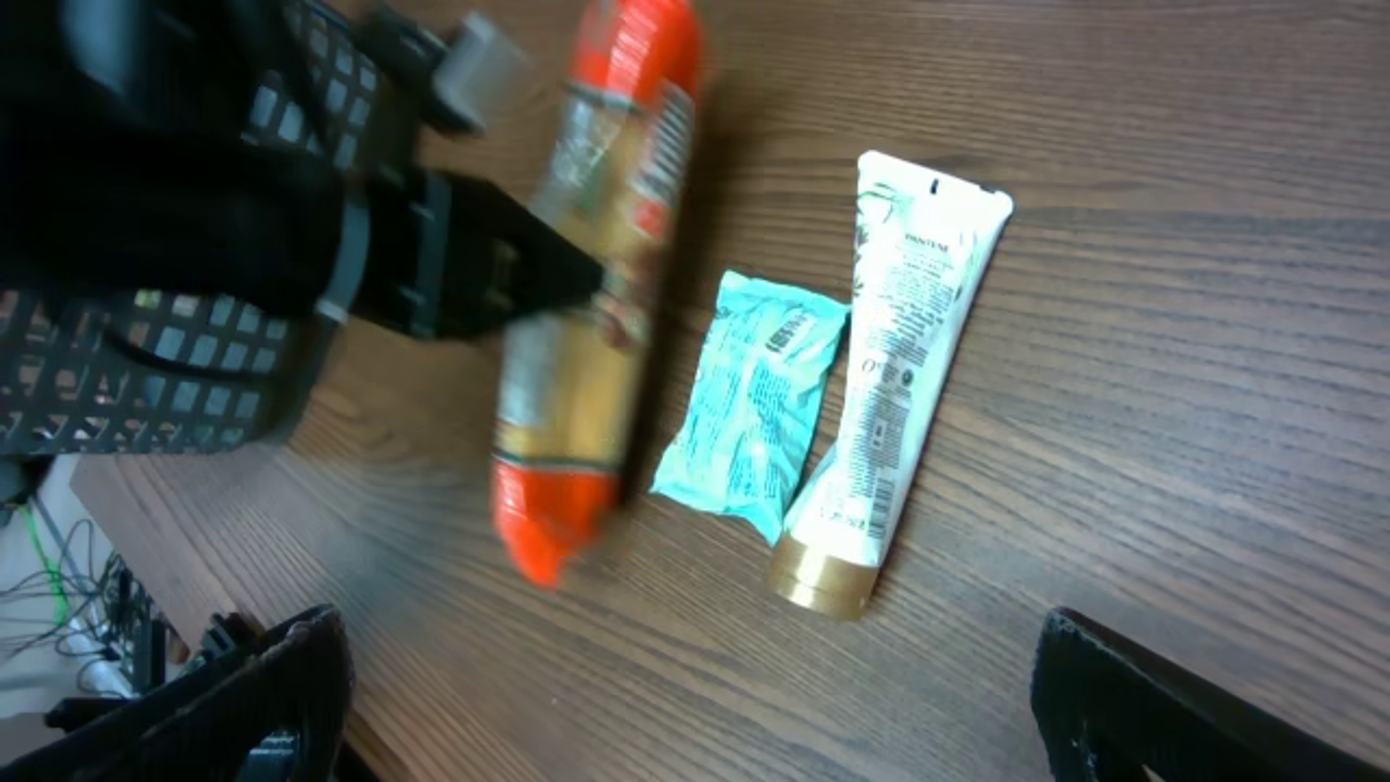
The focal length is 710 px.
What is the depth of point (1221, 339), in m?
0.286
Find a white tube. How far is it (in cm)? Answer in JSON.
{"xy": [934, 218], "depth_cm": 31.5}
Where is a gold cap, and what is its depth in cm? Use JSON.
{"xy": [828, 585], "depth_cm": 30.2}
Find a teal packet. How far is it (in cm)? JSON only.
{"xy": [735, 452], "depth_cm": 35.1}
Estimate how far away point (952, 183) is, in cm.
32.4
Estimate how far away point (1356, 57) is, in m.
0.283
